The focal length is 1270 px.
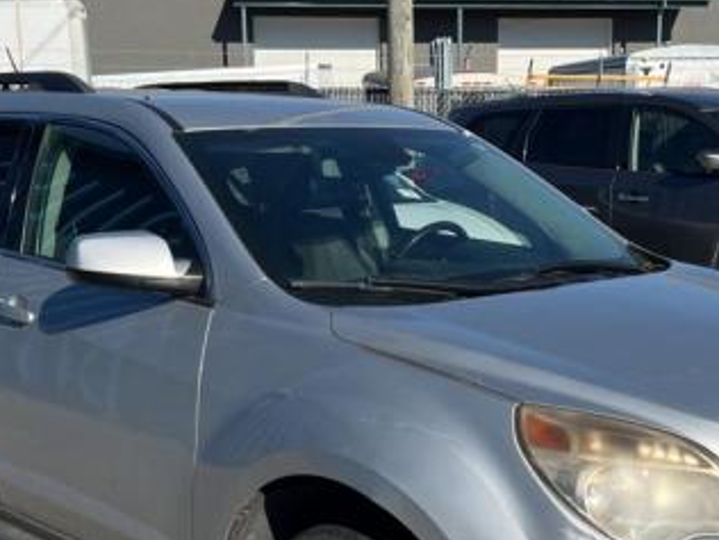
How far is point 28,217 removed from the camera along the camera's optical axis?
4106 mm

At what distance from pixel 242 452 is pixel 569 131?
256 inches

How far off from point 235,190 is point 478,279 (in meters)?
0.73

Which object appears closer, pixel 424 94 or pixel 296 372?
pixel 296 372

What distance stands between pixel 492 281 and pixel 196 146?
95 centimetres

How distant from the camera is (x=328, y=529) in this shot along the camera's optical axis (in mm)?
2912

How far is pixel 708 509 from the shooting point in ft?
8.35

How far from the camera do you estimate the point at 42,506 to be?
385 centimetres

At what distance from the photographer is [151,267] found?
3290mm

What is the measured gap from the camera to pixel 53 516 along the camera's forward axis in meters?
3.81

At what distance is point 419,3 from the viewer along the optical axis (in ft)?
136

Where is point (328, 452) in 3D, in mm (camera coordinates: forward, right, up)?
(2857, -69, -411)

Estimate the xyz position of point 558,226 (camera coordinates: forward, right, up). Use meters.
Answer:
(4.18, 0.65, 0.14)

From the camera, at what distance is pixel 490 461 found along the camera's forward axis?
8.57 ft

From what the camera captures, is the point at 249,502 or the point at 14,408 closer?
the point at 249,502

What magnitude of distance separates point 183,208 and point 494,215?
1057 mm

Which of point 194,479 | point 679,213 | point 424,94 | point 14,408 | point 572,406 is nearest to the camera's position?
point 572,406

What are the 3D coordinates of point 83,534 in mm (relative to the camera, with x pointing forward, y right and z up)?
(3709, -809, -772)

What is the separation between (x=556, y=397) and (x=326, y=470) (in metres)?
0.56

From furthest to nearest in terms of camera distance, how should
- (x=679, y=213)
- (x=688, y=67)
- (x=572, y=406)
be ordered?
1. (x=688, y=67)
2. (x=679, y=213)
3. (x=572, y=406)

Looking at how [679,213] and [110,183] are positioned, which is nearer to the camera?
[110,183]

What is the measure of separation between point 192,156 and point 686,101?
5897mm

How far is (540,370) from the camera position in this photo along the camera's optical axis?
9.13 ft
